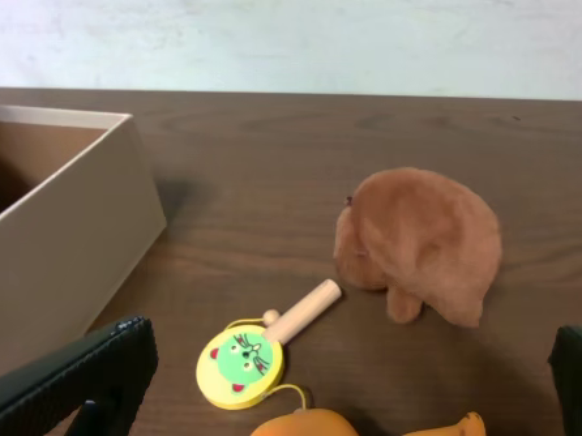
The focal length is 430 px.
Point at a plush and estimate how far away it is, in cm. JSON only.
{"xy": [419, 240], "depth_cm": 24.6}
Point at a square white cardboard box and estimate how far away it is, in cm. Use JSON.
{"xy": [35, 270], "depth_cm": 22.8}
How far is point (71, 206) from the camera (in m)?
0.246
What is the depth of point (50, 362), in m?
0.073
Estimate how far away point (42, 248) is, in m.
0.230
